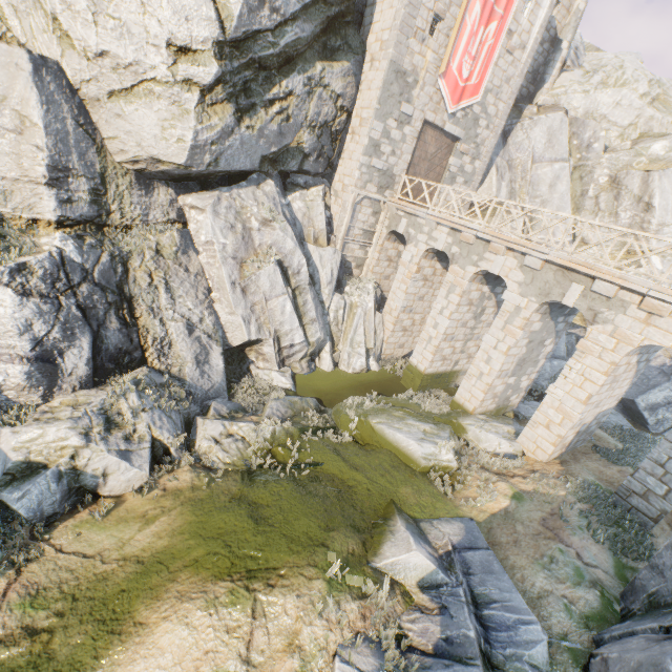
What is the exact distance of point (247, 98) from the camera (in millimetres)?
12711

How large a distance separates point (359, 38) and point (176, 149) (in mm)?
10679

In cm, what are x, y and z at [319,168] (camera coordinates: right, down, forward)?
(-82, -841, 1688)

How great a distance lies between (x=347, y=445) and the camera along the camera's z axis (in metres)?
11.3

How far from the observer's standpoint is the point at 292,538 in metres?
7.64

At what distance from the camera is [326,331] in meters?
16.6

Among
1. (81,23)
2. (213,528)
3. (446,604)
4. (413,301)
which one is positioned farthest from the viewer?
(413,301)

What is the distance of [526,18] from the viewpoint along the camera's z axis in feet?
55.7

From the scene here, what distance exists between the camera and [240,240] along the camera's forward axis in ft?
45.6

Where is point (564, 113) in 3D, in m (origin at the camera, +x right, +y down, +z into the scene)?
(15.30, -14.88, 22.52)

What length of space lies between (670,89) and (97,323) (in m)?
40.3

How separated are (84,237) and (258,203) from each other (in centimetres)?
650

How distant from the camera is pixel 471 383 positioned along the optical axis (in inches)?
563

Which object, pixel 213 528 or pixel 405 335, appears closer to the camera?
pixel 213 528

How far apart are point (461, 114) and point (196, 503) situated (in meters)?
21.2

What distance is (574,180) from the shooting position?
78.2ft

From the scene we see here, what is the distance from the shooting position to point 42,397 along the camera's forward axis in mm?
8828

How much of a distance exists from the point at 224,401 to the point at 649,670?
38.8 feet

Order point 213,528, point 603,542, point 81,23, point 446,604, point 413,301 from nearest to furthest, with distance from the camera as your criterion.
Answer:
point 446,604
point 213,528
point 603,542
point 81,23
point 413,301

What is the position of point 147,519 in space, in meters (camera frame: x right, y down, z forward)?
(-4.54, 4.41, 8.09)

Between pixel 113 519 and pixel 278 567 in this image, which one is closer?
pixel 278 567

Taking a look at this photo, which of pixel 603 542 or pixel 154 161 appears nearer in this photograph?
pixel 603 542

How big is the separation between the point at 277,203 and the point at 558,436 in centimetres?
1424
